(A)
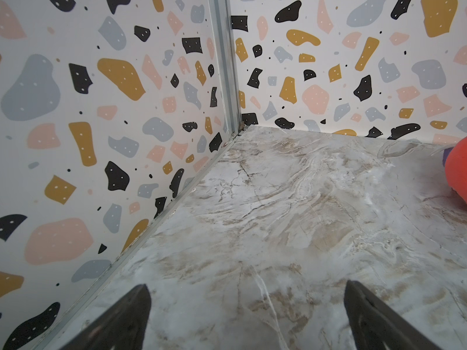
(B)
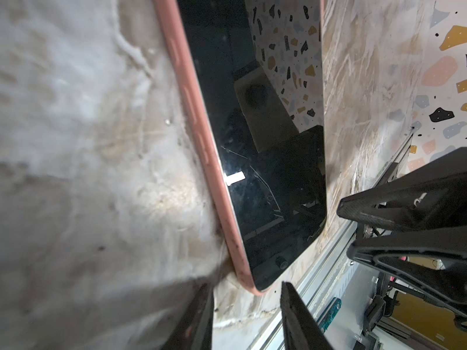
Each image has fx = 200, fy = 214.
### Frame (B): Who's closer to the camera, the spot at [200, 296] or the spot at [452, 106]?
The spot at [200, 296].

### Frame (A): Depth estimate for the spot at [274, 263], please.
8.3 inches.

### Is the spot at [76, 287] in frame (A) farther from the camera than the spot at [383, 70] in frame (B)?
Yes.

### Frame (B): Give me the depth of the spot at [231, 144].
3.0 inches.

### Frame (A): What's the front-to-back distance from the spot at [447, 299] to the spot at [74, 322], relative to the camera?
1.6 inches.

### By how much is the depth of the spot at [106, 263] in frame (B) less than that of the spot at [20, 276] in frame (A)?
6.1 inches.

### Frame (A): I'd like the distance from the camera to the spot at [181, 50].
14.4 inches.

